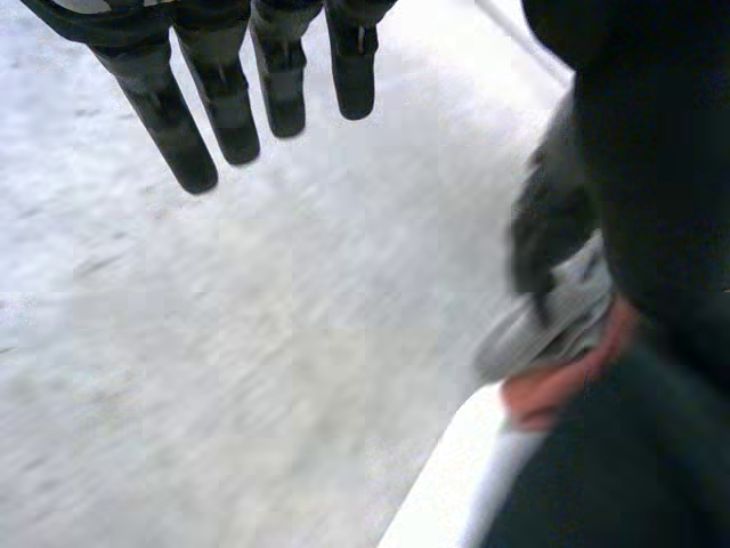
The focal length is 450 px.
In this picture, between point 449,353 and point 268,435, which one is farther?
point 449,353

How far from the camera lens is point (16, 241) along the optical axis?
1.995ft

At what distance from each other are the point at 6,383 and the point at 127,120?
504 mm

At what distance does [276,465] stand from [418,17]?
67.95 inches

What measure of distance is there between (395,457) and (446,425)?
12.7 cm

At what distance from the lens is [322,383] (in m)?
0.72

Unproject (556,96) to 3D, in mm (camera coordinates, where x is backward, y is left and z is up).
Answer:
(-2064, -881, 842)

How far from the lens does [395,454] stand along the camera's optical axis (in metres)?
0.71

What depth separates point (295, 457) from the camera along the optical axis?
63.4 cm

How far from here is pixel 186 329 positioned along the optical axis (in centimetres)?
65.7

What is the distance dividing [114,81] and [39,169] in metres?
0.27

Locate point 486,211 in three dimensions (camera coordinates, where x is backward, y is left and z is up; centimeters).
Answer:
(-122.9, -33.0, 18.1)

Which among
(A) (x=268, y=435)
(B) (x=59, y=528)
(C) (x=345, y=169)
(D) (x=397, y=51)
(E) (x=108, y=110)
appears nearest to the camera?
(B) (x=59, y=528)

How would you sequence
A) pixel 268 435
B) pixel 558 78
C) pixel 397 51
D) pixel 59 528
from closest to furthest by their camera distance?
pixel 59 528, pixel 268 435, pixel 397 51, pixel 558 78

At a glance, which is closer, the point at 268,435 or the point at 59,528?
the point at 59,528

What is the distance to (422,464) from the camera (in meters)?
0.72

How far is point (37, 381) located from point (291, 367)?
1.074 ft

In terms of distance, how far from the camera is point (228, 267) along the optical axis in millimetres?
746

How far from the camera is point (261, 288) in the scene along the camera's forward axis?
0.76 m

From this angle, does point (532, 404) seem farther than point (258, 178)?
No

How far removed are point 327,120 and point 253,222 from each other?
411mm

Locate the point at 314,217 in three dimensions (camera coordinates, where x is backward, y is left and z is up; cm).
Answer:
(-90.2, 10.4, 12.1)

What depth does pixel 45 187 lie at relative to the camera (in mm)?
670
